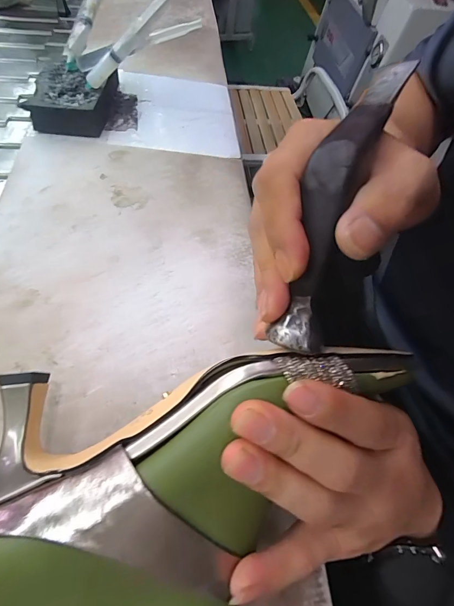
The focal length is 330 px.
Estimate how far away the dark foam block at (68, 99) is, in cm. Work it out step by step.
Edge pixels: (19, 99), (115, 99)
Physical size ≈ 11.7 cm
Apparent size = 115 - 19 = 96 px
Depth = focal length * physical size / apparent size = 330 * 11.7 / 96 = 40.2 cm
